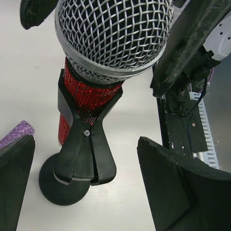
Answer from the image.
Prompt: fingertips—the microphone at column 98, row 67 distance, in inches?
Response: 3.2

